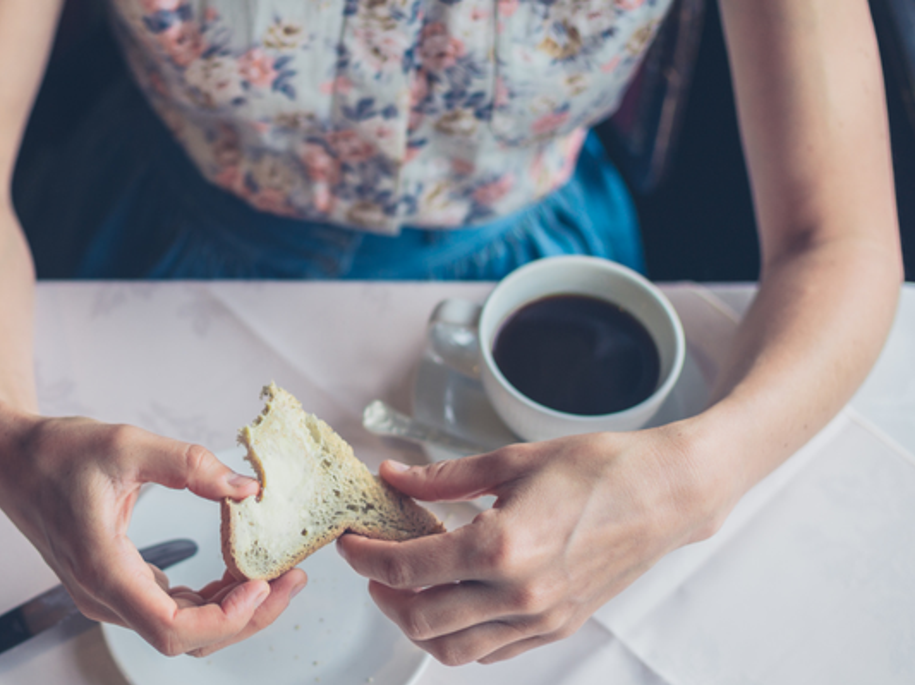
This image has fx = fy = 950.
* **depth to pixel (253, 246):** 583mm
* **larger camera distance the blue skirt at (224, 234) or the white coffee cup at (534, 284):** the blue skirt
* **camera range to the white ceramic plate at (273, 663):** 393mm
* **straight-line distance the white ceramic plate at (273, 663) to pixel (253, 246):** 283mm
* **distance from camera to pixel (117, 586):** 340mm
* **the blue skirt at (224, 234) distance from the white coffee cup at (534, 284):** 224mm
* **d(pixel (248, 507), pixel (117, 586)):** 54mm
